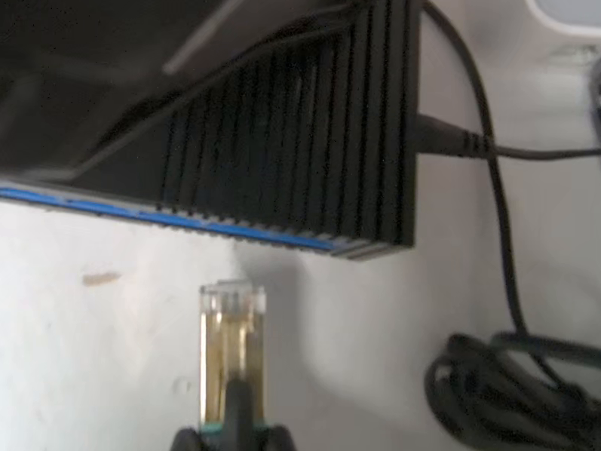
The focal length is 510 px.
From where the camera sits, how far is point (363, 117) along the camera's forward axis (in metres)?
0.104

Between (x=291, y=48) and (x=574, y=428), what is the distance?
9.8cm

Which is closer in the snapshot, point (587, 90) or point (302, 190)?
point (302, 190)

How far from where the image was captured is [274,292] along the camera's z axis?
0.121 meters

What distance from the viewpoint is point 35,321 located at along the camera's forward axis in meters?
0.104

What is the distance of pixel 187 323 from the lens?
11.4 cm

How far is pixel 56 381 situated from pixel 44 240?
28mm

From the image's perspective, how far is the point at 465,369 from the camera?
0.414 feet

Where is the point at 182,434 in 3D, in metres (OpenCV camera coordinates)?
(-0.021, 0.033, 0.090)

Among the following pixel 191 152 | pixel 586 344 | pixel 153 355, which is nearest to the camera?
pixel 191 152

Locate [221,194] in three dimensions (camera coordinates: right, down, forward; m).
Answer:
(-0.015, -0.006, 0.092)

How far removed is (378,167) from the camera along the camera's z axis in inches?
4.10

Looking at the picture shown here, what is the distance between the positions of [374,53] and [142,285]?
68 mm

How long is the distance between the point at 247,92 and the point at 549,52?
92 millimetres

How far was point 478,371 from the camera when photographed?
0.415ft

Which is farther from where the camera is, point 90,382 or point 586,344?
point 586,344

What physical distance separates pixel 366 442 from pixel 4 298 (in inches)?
3.33

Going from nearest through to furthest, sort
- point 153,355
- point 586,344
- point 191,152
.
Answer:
1. point 191,152
2. point 153,355
3. point 586,344

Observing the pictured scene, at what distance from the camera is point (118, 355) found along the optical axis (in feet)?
0.357

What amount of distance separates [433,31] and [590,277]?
0.074 metres

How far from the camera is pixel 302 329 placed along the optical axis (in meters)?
0.122

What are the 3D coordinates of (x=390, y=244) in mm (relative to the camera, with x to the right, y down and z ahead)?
(16, 3, 103)
